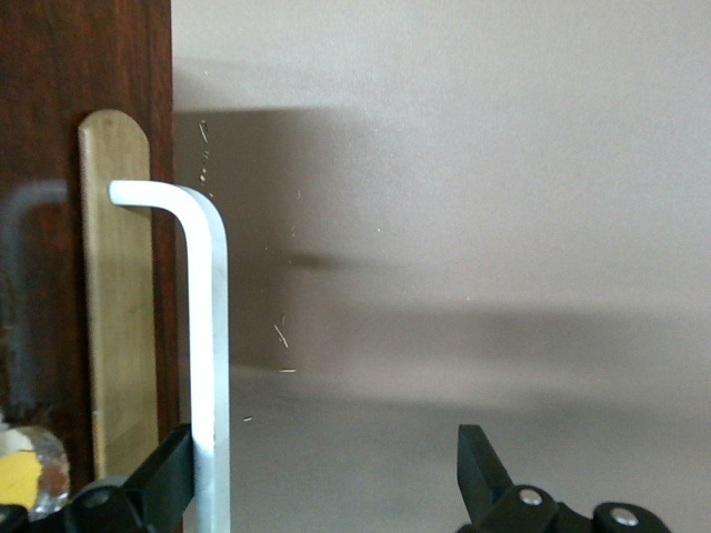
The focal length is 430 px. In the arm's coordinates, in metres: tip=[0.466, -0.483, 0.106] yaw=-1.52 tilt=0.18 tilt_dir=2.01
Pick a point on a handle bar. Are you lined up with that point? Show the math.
Handle bar: pixel (207, 355)
Going straight down, the gripper lands at: (373, 339)
Error right in the picture ≈ -0.030 m
Error up in the picture ≈ 0.043 m, ignoring height (the point only appears below the landing spot because of the viewpoint)
Picture right, in the arm's axes = (cos(yaw), sin(yaw)) = (cos(-1.52), sin(-1.52)) = (0.051, -0.999)
Picture up, in the arm's axes = (-sin(yaw), cos(yaw)) = (0.999, 0.051)
Move = error right * picture right + error up * picture up = -0.030 * (0.051, -0.999) + 0.043 * (0.999, 0.051) = (0.041, 0.032) m
Target = tip + move = (0.466, -0.483) + (0.041, 0.032) = (0.507, -0.451) m
Distance to move = sqrt(0.041^2 + 0.032^2) = 0.052 m
Lined up (within 0.02 m)? 0.052 >= 0.02, so no
